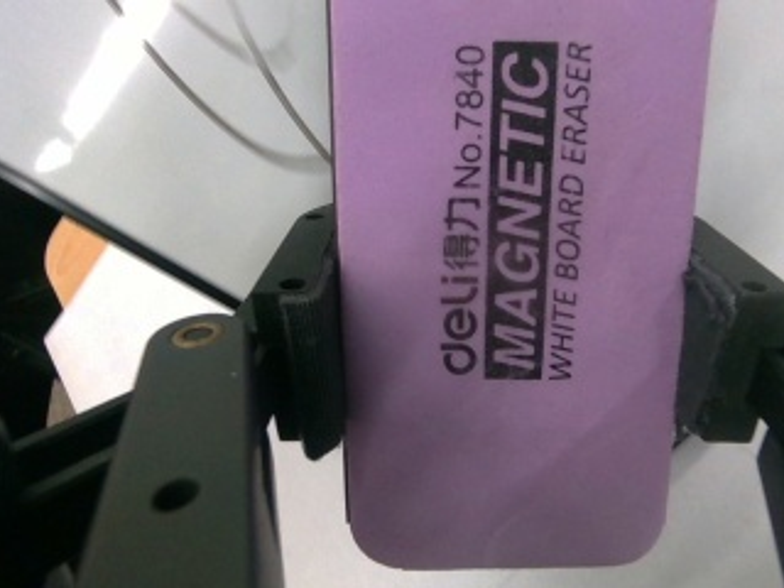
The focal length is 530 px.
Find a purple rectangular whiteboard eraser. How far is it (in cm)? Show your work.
Location: (520, 104)
Edges: (344, 284), (682, 284)
Apparent size = 682 - 344 = 338 px
Physical size ~ 5.7 cm
Distance = focal length * physical size / apparent size = 530 * 5.7 / 338 = 8.9 cm
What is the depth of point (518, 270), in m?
0.089
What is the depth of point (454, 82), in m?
0.082
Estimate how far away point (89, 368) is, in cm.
32.1
